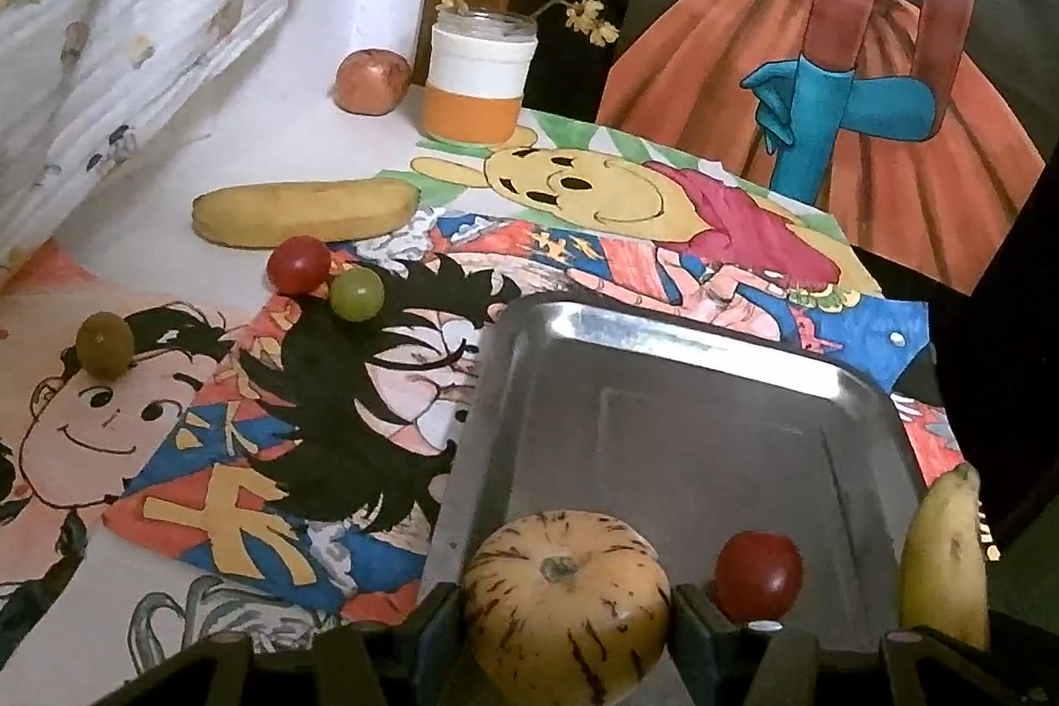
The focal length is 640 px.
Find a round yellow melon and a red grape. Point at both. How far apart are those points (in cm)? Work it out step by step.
Round yellow melon: at (566, 610), depth ≈ 12.9 cm
Red grape: at (298, 264), depth ≈ 27.6 cm
Gap in the image plane ≈ 17.3 cm
Depth gap = 27.6 - 12.9 = 14.7 cm
Distance = √(gap in the image plane² + depth gap²) = √(17.3² + 14.7²) = 22.7 cm
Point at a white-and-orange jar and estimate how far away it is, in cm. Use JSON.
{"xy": [479, 76], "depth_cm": 43.3}
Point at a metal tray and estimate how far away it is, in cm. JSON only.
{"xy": [698, 398], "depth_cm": 29.9}
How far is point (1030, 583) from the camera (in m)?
0.745
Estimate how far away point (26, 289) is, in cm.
22.4
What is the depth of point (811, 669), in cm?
8.6
